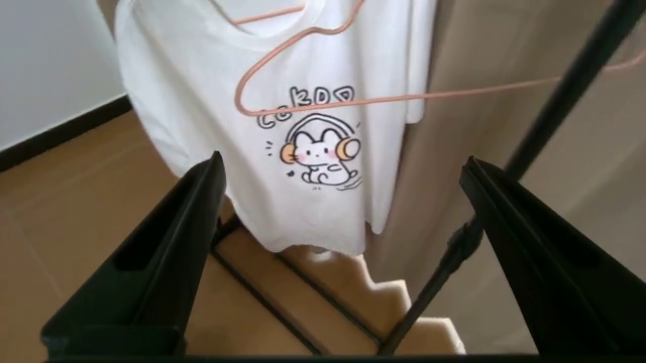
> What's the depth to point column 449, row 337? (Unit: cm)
114.6cm
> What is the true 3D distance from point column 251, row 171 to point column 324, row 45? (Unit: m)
0.288m
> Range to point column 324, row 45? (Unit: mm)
517mm
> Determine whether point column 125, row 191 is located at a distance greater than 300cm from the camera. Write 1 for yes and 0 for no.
0
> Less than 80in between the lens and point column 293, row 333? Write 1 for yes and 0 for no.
1
